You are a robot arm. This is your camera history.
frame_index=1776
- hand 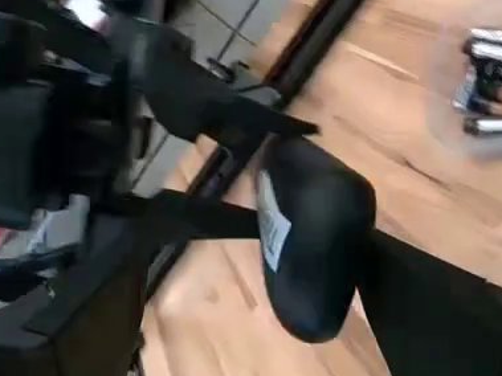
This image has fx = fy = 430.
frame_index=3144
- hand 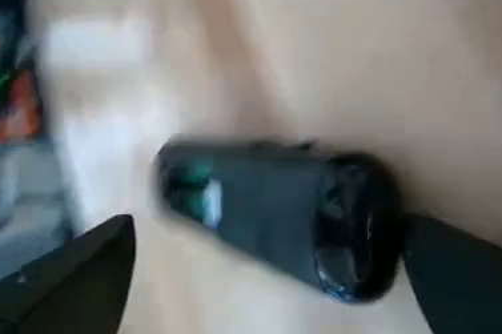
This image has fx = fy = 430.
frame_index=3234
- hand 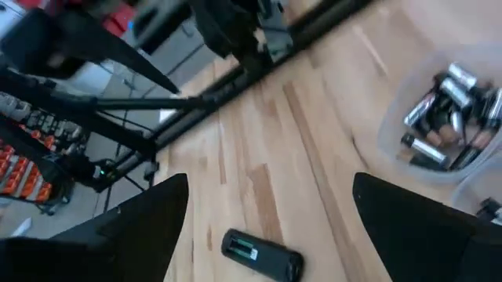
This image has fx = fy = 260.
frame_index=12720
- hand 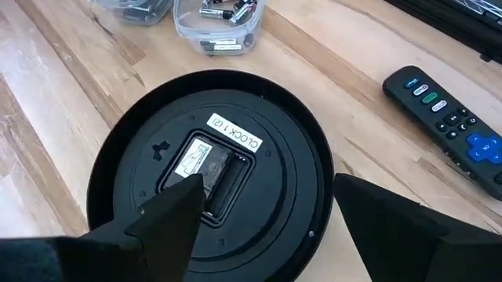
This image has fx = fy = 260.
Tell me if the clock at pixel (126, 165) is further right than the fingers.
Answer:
no
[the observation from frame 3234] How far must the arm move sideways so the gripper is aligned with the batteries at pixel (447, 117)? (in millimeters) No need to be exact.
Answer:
210 millimeters to the right.
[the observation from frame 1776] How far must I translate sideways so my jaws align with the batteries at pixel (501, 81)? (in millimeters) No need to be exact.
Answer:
239 millimeters to the right, more or less.
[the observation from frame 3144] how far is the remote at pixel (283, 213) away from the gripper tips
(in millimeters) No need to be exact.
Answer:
Something like 22 millimeters.
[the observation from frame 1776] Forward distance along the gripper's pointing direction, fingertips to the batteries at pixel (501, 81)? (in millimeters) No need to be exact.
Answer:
280 millimeters or so.
